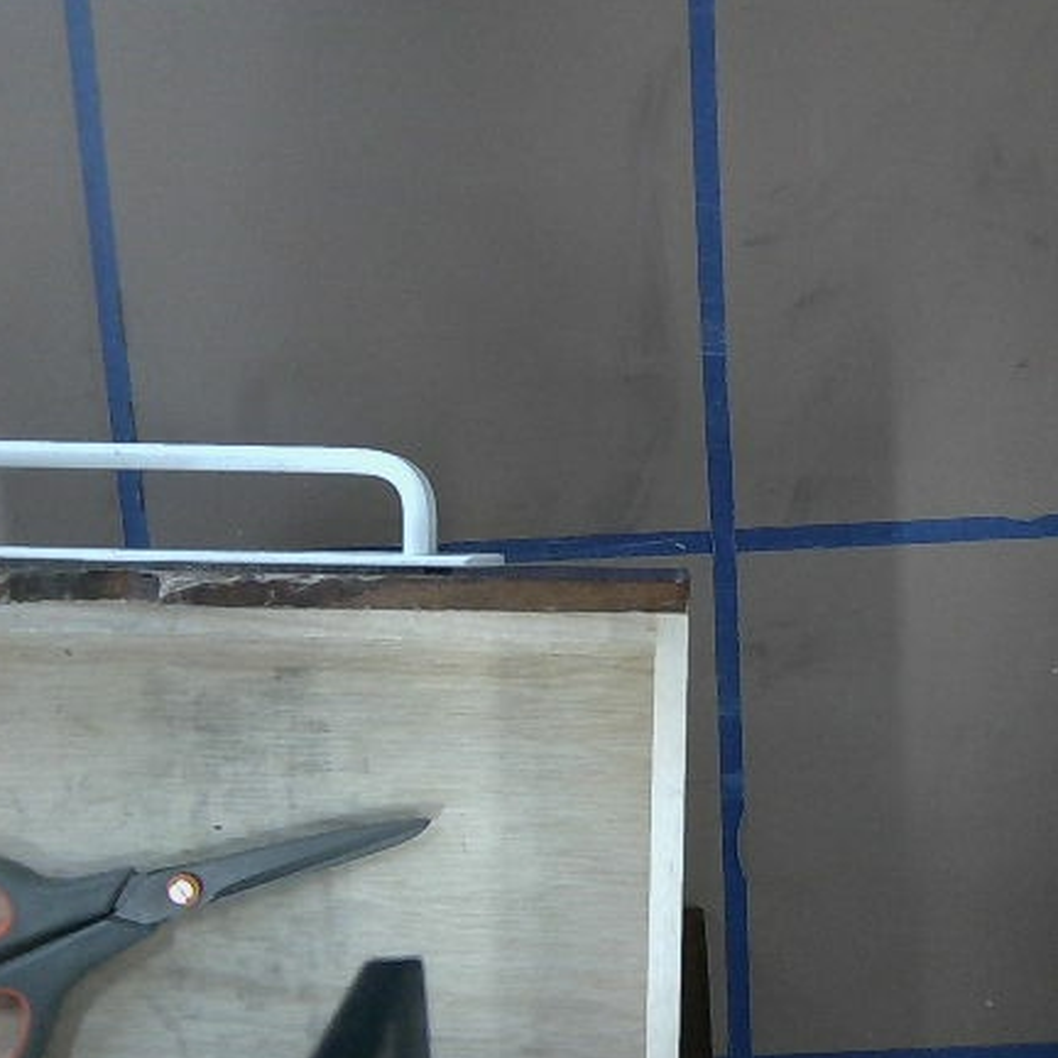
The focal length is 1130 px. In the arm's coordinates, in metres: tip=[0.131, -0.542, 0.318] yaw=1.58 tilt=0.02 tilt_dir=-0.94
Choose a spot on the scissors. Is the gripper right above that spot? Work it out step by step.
Scissors: at (8, 973)
Going straight down, the gripper lands at: (724, 617)
Offset right in the image ≈ -0.227 m
Offset up in the image ≈ -0.086 m
Image right, in the arm's axes = (cos(yaw), sin(yaw)) = (cos(1.58), sin(1.58)) = (-0.009, 1.000)
Image up, in the arm's axes = (-sin(yaw), cos(yaw)) = (-1.000, -0.009)
Move = offset right · image right + offset up · image up = -0.227 · (-0.009, 1.000) + (-0.086) · (-1.000, -0.009) = (0.088, -0.226) m
New position = tip + move = (0.131, -0.542) + (0.088, -0.226) = (0.219, -0.768) m
Distance to move = √(0.088² + (-0.226)²) = 0.243 m
Lined up (within 0.02 m)? 0.243 ≥ 0.02, so no
